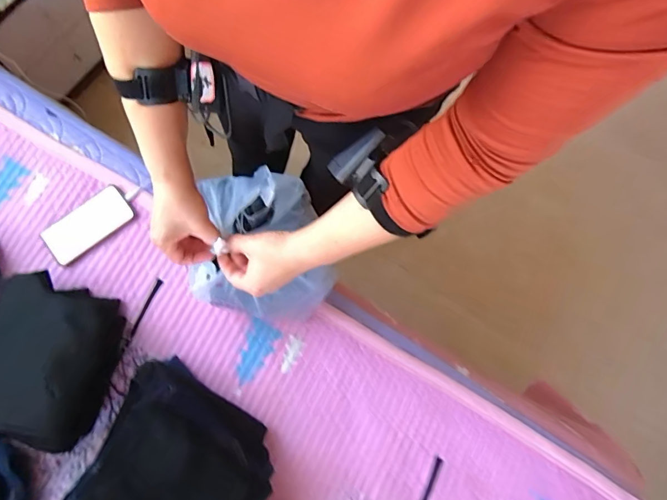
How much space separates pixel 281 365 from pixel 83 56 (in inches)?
41.95

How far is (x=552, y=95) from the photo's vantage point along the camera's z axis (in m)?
0.262

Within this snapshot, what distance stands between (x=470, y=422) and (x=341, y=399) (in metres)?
0.223

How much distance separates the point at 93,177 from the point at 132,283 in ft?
0.710

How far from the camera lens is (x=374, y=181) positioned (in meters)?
0.399

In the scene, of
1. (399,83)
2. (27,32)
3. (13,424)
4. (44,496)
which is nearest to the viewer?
(399,83)

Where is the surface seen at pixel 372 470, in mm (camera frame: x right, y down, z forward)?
(59, 364, 750)

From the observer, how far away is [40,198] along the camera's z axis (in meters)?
0.717

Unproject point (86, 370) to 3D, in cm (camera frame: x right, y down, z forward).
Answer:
(-37.7, 18.3, 62.0)

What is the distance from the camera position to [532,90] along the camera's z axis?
10.35 inches

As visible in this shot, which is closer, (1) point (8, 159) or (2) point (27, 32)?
(1) point (8, 159)

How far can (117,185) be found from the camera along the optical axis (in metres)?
0.739

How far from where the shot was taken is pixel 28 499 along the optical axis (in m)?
0.635

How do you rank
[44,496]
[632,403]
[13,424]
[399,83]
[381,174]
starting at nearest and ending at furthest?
[399,83], [381,174], [13,424], [44,496], [632,403]

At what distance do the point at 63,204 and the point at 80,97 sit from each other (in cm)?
66.3

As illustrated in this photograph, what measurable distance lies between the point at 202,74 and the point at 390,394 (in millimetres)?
607

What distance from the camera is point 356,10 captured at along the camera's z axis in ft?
0.667

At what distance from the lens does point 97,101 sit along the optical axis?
1.226 metres

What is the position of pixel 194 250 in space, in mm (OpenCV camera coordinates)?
(-171, 0, 505)

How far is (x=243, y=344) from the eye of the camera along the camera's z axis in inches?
29.14

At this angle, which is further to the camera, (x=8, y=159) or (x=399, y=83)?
(x=8, y=159)

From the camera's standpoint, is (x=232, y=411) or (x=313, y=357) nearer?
(x=232, y=411)

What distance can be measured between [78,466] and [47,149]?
55.9cm
